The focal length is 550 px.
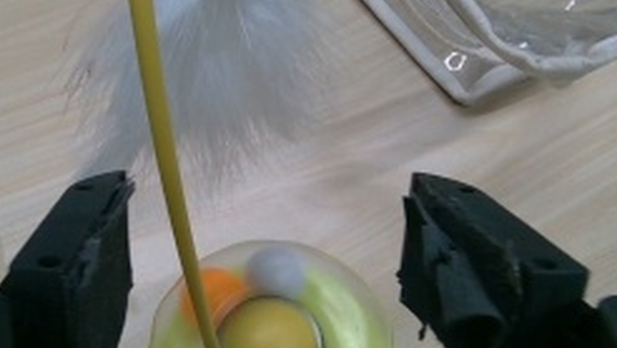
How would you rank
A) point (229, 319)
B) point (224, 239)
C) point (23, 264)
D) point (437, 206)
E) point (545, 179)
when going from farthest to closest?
1. point (545, 179)
2. point (224, 239)
3. point (229, 319)
4. point (437, 206)
5. point (23, 264)

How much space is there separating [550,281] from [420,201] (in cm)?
3.1

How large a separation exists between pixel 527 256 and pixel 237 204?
0.683ft

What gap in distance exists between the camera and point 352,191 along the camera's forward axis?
286 mm

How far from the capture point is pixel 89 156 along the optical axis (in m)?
0.280

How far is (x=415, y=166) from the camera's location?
29.9 cm

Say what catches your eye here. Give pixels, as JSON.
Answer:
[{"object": "yellow wand", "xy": [161, 136]}]

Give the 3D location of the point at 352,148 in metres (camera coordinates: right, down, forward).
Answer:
(0.022, -0.013, 0.300)

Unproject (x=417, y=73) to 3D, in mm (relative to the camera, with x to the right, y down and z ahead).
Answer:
(62, -58, 331)

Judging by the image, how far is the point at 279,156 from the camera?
293 millimetres

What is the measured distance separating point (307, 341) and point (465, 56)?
216mm

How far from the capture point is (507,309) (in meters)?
0.077

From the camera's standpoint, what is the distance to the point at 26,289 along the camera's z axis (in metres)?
0.064

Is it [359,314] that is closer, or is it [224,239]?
[359,314]

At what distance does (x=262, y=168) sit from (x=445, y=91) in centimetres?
11.7

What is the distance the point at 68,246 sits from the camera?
70mm

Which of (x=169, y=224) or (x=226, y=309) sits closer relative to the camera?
(x=226, y=309)

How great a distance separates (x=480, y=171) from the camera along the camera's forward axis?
0.301 metres
